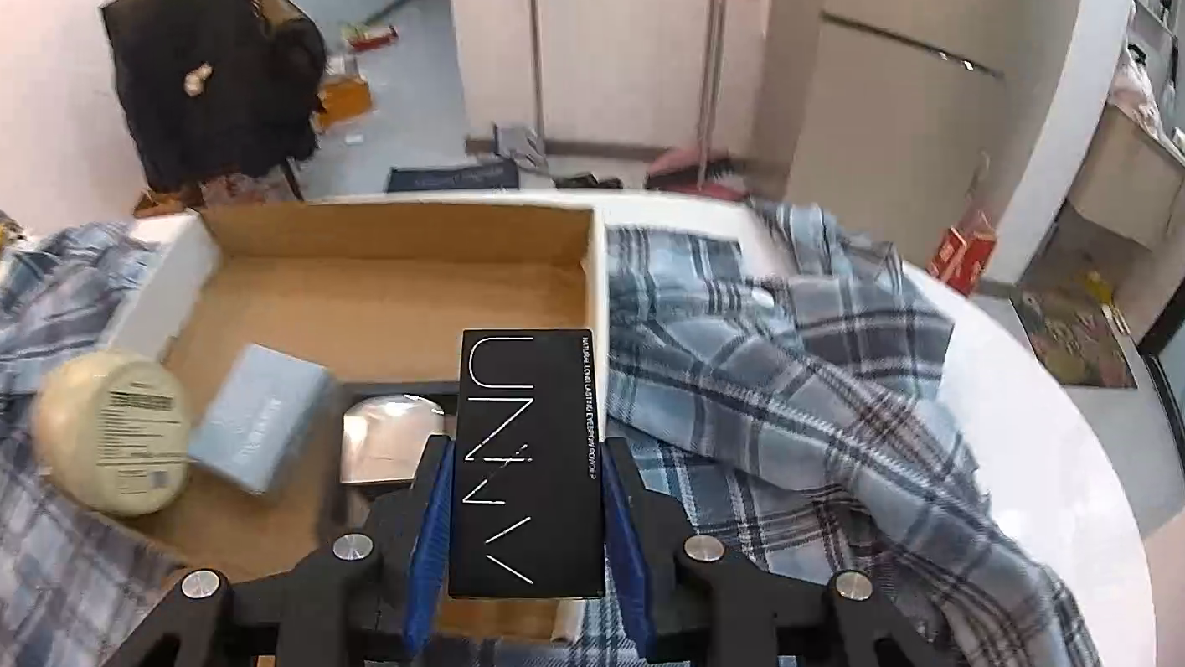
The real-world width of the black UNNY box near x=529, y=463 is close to 33mm.
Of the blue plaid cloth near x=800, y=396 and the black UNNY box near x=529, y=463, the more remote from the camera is the blue plaid cloth.
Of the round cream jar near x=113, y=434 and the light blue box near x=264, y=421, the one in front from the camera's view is the round cream jar.
